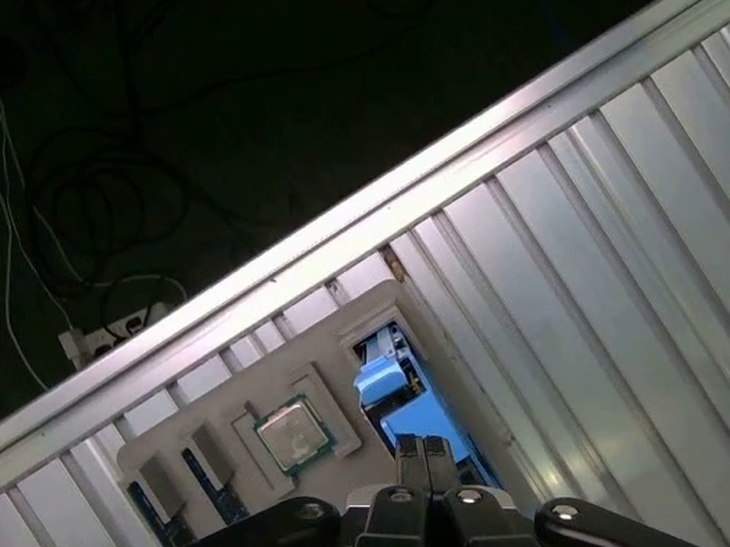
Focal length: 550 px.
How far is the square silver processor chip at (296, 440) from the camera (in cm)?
33.2
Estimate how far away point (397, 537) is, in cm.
9.4
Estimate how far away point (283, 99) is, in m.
1.17
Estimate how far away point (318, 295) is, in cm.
34.6
